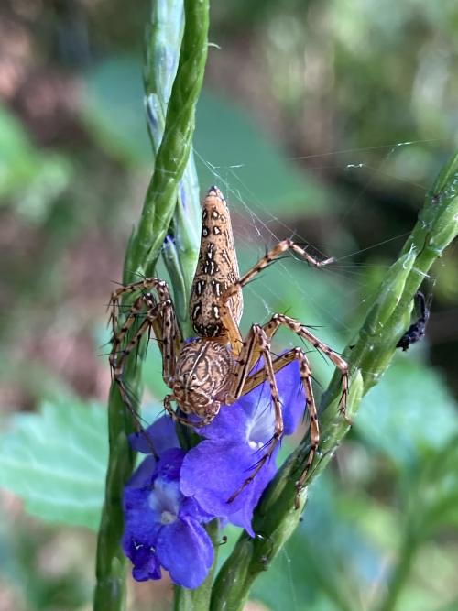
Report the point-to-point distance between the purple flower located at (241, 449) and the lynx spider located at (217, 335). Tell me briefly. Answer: My estimate is 1.3 centimeters.
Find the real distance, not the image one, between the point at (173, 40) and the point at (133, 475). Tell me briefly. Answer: Roughly 2.8 centimeters.
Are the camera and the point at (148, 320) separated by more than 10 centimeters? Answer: No.
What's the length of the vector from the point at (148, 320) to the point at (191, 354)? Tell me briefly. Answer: It's about 0.4 centimeters.
